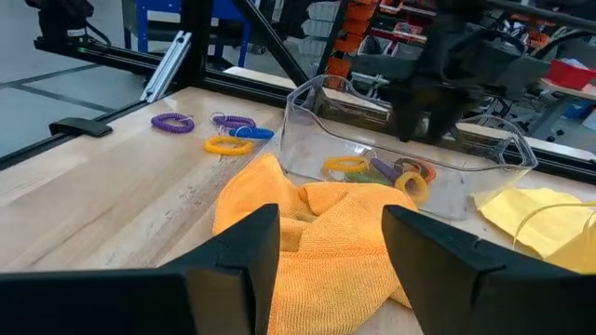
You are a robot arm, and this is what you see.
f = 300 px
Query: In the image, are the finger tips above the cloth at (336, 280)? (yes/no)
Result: Yes.
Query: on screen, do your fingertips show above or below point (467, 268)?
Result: In the camera image, the fingertips are above point (467, 268).
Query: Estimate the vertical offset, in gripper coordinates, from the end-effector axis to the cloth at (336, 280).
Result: Move 11.3 cm down.
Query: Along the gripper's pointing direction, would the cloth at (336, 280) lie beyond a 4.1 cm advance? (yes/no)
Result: yes
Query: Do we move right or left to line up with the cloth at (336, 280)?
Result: I'd say right.
